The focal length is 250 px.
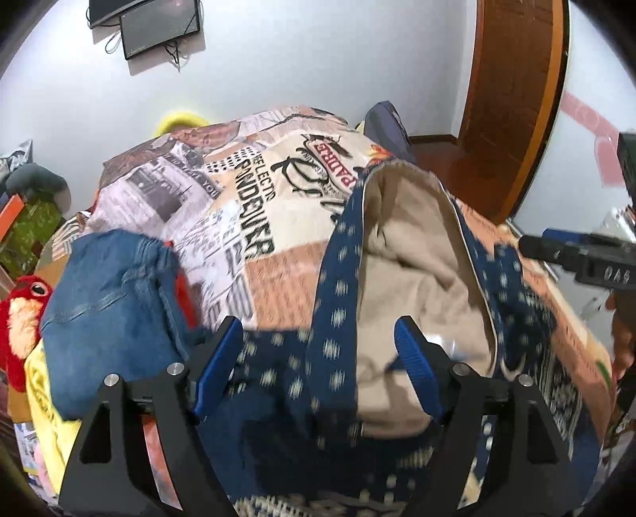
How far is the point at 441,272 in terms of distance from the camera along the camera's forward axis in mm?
246

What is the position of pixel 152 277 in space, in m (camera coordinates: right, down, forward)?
(-0.183, 0.023, 0.222)

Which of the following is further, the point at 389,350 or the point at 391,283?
the point at 391,283

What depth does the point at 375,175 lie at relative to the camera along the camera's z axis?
0.242m

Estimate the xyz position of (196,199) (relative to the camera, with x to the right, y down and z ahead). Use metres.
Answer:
(-0.255, -0.121, 0.455)

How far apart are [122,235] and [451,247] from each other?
1.385ft

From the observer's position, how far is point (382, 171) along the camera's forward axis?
24.9 centimetres

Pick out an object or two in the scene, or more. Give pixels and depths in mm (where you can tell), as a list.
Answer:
- red plush toy (20, 318)
- bed (278, 274): 285 mm

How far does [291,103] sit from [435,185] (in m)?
1.267

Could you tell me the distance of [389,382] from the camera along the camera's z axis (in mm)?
182

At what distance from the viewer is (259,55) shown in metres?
0.915

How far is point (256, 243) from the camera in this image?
1.035ft

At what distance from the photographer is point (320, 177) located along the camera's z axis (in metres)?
0.456

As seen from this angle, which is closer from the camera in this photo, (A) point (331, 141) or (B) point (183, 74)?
(A) point (331, 141)

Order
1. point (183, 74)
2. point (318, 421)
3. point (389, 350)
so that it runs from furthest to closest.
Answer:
point (183, 74), point (389, 350), point (318, 421)

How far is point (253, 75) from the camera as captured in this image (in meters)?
0.992

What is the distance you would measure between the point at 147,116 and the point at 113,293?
1222 millimetres

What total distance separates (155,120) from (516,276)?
4.933ft
